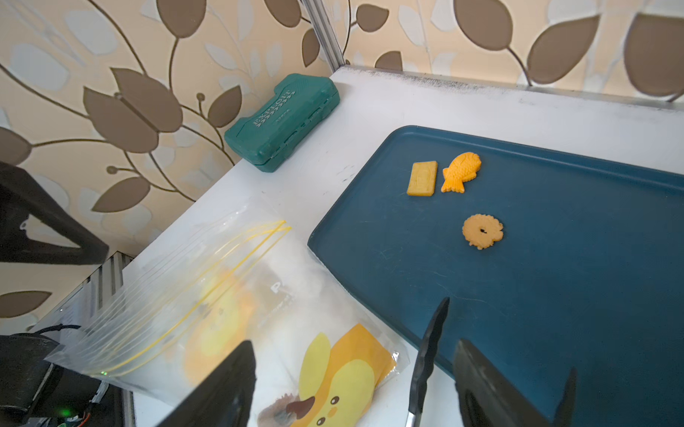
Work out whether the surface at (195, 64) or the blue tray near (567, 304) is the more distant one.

the surface at (195, 64)

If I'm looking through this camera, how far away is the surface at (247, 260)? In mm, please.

about 419 millimeters

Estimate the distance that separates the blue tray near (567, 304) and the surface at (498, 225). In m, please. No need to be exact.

about 0.09 meters

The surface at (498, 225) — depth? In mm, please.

about 276 millimeters

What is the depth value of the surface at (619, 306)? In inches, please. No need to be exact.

about 8 inches

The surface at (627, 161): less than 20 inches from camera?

yep

